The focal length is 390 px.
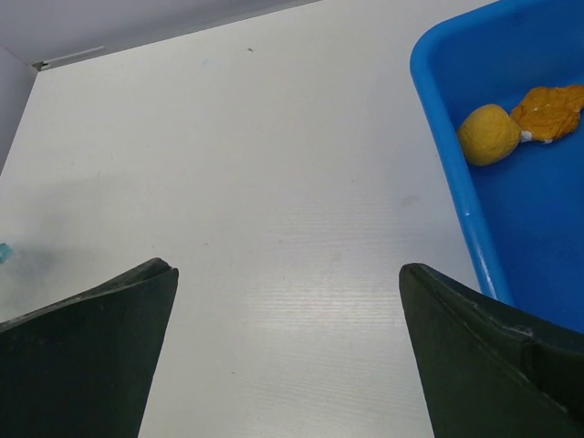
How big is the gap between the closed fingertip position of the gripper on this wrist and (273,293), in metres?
0.331

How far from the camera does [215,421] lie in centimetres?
44.4

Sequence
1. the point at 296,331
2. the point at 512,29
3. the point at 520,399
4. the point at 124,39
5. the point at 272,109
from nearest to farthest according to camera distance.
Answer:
1. the point at 520,399
2. the point at 512,29
3. the point at 296,331
4. the point at 272,109
5. the point at 124,39

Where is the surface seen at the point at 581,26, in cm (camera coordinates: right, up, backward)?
(27.5, 18.2, -36.8)

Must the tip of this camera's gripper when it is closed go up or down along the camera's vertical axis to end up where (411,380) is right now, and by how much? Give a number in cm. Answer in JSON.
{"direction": "down", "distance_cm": 14.2}

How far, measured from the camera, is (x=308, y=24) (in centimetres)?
60.2

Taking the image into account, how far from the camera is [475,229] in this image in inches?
11.57

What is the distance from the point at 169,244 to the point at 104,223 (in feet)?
0.454

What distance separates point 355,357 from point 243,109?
1.255 ft

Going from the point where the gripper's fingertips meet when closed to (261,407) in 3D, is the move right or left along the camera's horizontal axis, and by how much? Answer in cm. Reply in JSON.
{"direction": "left", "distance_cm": 3.1}

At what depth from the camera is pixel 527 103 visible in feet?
1.373

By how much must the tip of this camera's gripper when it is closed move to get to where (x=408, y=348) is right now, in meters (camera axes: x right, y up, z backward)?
(0.120, -0.114, -0.250)

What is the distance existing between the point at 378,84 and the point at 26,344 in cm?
51.9

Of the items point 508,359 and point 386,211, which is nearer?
point 508,359

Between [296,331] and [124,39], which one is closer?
[296,331]

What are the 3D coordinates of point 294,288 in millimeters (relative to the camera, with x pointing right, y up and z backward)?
(3, -82, -464)

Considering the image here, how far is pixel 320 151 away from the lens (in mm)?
517

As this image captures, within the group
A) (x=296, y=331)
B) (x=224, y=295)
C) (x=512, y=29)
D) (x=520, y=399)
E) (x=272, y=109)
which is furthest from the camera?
(x=272, y=109)

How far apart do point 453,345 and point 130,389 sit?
3.48 inches

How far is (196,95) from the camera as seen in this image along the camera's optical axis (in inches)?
25.08

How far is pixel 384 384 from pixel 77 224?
20.74 inches

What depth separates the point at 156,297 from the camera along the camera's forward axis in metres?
0.130

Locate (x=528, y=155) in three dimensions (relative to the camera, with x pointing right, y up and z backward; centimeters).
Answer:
(25.3, 6.8, -41.6)

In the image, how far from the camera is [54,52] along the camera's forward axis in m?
0.821

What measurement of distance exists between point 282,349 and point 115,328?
1.203 feet

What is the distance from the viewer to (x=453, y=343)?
0.101m
